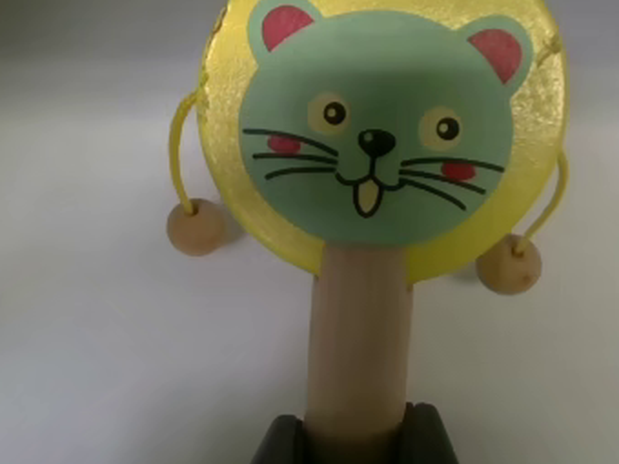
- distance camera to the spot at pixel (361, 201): 8.8cm
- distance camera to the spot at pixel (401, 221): 8.8cm
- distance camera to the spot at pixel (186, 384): 12.7cm
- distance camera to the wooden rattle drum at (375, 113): 8.5cm
